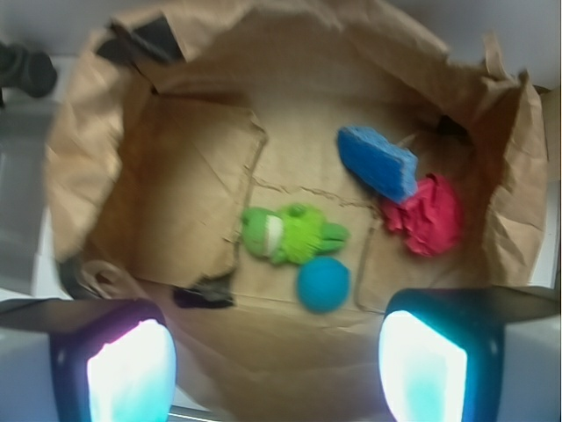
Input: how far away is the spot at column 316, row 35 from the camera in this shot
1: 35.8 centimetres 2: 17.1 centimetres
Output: 2
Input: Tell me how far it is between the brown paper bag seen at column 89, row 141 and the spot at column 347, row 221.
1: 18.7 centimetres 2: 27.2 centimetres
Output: 1
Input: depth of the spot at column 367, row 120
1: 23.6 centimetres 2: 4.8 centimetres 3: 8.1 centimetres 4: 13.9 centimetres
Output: 1
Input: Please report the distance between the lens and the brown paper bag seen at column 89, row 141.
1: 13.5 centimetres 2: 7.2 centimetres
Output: 1
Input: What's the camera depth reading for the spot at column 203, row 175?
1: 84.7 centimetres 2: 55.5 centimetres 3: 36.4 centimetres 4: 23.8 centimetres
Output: 4
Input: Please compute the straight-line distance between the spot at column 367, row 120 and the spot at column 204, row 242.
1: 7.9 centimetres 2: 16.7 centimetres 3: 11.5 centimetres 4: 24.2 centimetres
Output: 2
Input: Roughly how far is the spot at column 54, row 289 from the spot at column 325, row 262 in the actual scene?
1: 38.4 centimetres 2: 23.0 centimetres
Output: 2
